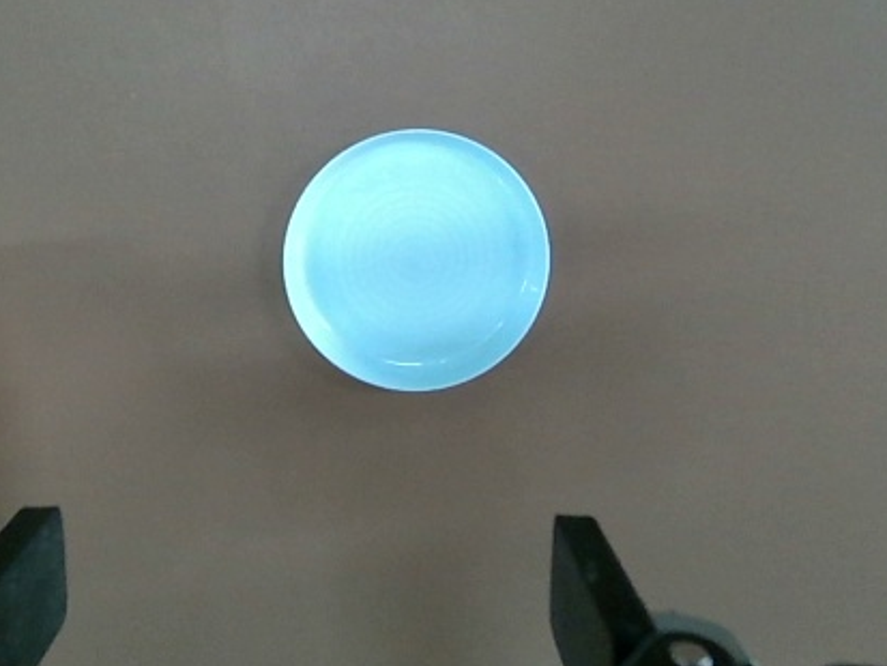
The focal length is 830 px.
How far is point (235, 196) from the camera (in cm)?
58.3
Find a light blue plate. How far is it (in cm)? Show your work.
Position in the image: (415, 243)
Opposite edges: (284, 259), (548, 259)
Apparent size = 548 - 284 = 264 px
Actual size ≈ 18.4 cm
Depth = focal length * actual size / apparent size = 830 * 18.4 / 264 = 57.8 cm
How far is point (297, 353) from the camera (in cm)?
60.0
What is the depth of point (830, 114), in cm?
58.3
